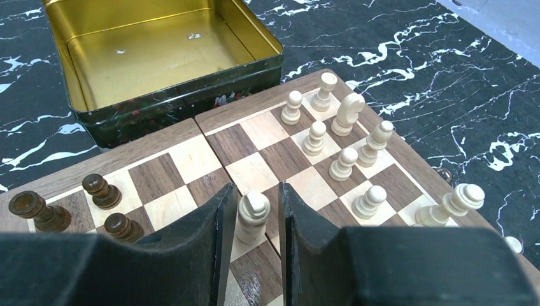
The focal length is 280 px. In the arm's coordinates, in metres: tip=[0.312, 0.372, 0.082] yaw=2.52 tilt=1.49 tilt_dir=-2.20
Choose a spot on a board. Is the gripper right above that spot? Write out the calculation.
Board: at (163, 169)
Spot straight below the gripper: (251, 230)
Gap right in the picture ~ -0.063 m
Gap up in the picture ~ 0.033 m
Picture right, in the arm's axes = (cos(yaw), sin(yaw)) = (cos(2.52), sin(2.52)) = (-0.813, 0.582)
Picture up, in the arm's axes = (-sin(yaw), cos(yaw)) = (-0.582, -0.813)
Move = gap right * picture right + gap up * picture up = -0.063 * (-0.813, 0.582) + 0.033 * (-0.582, -0.813) = (0.032, -0.063) m
Goal = tip + move = (0.312, 0.372) + (0.032, -0.063) = (0.344, 0.309) m
Distance to move = sqrt(0.032**2 + (-0.063)**2) = 0.071 m
Lined up (within 0.02 m)? 0.071 >= 0.02, so no
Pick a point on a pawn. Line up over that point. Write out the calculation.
Pawn: at (106, 194)
Spot straight below the gripper: (251, 230)
Gap right in the picture ~ -0.090 m
Gap up in the picture ~ 0.007 m
Picture right, in the arm's axes = (cos(yaw), sin(yaw)) = (cos(2.52), sin(2.52)) = (-0.813, 0.582)
Picture up, in the arm's axes = (-sin(yaw), cos(yaw)) = (-0.582, -0.813)
Move = gap right * picture right + gap up * picture up = -0.090 * (-0.813, 0.582) + 0.007 * (-0.582, -0.813) = (0.069, -0.058) m
Goal = tip + move = (0.312, 0.372) + (0.069, -0.058) = (0.381, 0.314) m
Distance to move = sqrt(0.069**2 + (-0.058)**2) = 0.090 m
Lined up already (within 0.02 m)? 0.090 >= 0.02, so no
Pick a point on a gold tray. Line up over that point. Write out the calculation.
Gold tray: at (137, 46)
Spot straight below the gripper: (251, 230)
Gap right in the picture ~ -0.128 m
Gap up in the picture ~ 0.195 m
Picture right, in the arm's axes = (cos(yaw), sin(yaw)) = (cos(2.52), sin(2.52)) = (-0.813, 0.582)
Picture up, in the arm's axes = (-sin(yaw), cos(yaw)) = (-0.582, -0.813)
Move = gap right * picture right + gap up * picture up = -0.128 * (-0.813, 0.582) + 0.195 * (-0.582, -0.813) = (-0.009, -0.233) m
Goal = tip + move = (0.312, 0.372) + (-0.009, -0.233) = (0.303, 0.139) m
Distance to move = sqrt((-0.009)**2 + (-0.233)**2) = 0.233 m
Lined up already (within 0.02 m)? 0.233 >= 0.02, so no
